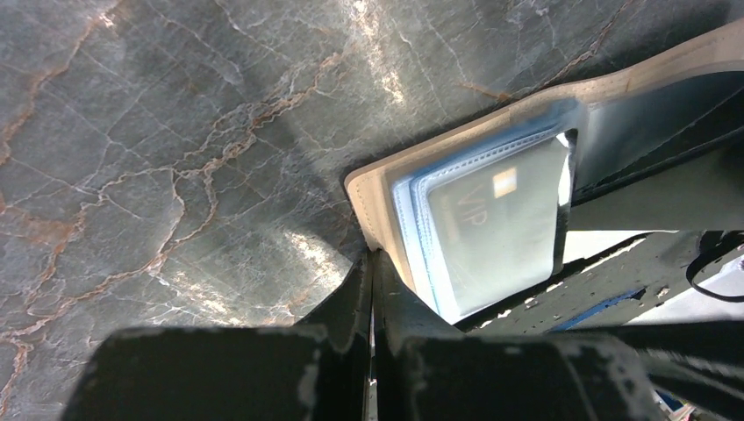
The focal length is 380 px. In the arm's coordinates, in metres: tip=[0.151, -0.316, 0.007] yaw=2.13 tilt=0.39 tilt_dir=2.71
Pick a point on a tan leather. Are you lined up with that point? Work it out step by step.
Tan leather: at (711, 53)
Where the gripper would land: (371, 256)
Gap right in the image ≈ 0.118 m
Gap up in the image ≈ 0.070 m
Image right, in the arm's axes = (cos(yaw), sin(yaw)) = (cos(2.13), sin(2.13)) = (-0.531, 0.848)
Image up, in the arm's axes = (-sin(yaw), cos(yaw)) = (-0.848, -0.531)
Move = gap right × image right + gap up × image up = 0.118 × (-0.531, 0.848) + 0.070 × (-0.848, -0.531) = (-0.122, 0.063) m
Target = tip + move = (0.151, -0.316) + (-0.122, 0.063) = (0.029, -0.253) m
Distance to move = √((-0.122)² + 0.063²) = 0.137 m
Lined up (within 0.02 m)? 0.137 ≥ 0.02, so no
